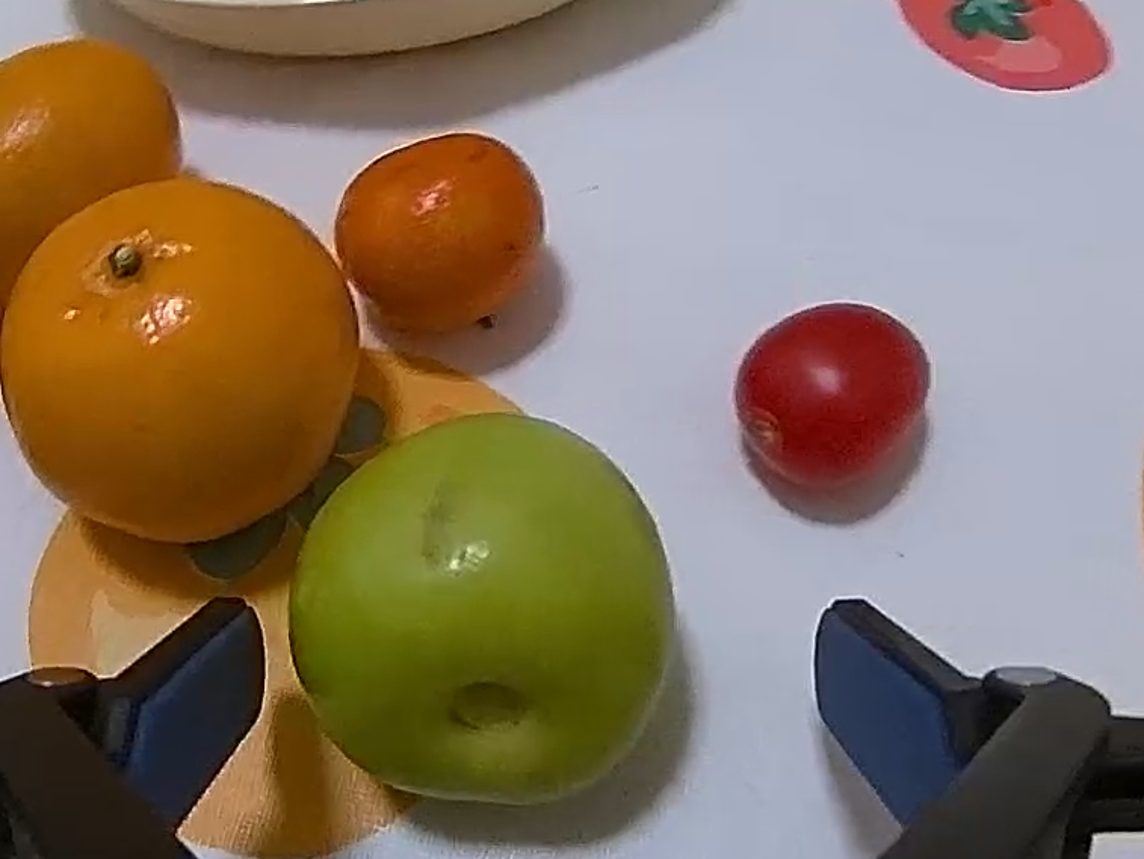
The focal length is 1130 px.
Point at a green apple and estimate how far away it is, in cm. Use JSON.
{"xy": [484, 592], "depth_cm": 13.3}
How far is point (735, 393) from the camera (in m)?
0.188
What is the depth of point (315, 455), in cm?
17.5
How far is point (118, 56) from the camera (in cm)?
20.5
